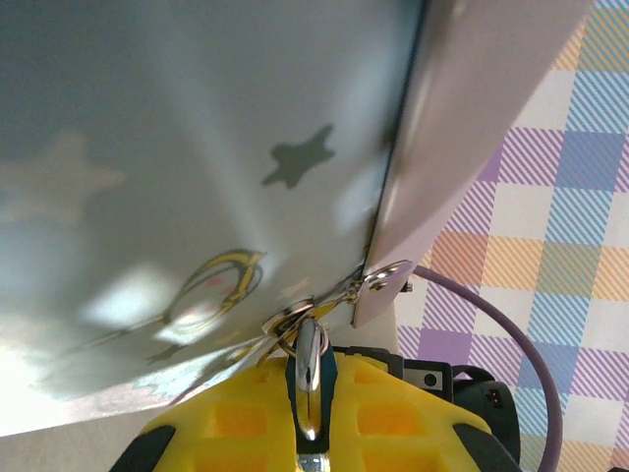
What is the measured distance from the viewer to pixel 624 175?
60.0cm

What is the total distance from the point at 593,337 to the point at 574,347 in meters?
0.034

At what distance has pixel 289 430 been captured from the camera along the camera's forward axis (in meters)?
0.070

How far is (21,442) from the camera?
0.485 ft

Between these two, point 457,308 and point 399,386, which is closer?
point 399,386

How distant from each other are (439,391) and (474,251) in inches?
20.01

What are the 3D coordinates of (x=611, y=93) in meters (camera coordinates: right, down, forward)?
(0.464, -0.220, 0.585)

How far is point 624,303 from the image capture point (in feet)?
2.068

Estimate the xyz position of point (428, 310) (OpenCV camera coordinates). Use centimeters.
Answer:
(21.1, 12.8, 67.8)

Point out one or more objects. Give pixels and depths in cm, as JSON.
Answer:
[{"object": "key", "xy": [310, 369], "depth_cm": 7.3}]

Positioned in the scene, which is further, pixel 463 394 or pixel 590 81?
pixel 590 81

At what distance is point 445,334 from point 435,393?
52.7 centimetres

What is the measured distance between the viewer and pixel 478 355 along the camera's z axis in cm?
67.9

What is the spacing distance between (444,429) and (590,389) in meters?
0.793

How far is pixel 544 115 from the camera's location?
60.3 centimetres

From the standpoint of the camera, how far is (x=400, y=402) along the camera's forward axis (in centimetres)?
7.1

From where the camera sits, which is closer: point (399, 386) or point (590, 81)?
point (399, 386)

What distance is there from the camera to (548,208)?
0.624 m
